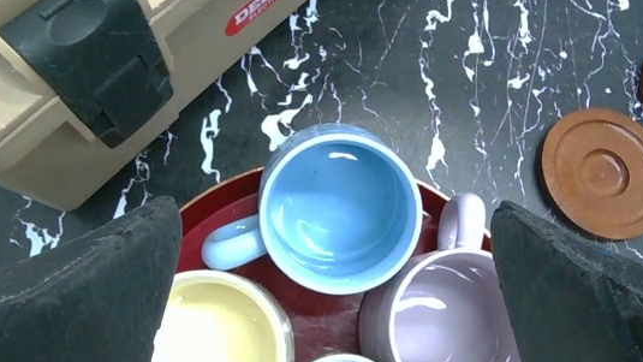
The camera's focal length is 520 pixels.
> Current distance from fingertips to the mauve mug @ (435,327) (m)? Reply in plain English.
0.237 metres from the fingertips.
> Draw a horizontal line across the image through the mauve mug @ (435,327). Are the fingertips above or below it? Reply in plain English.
In the image, the fingertips are above the mauve mug @ (435,327).
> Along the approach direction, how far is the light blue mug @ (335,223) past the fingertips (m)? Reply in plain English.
Roughly 0.106 metres.
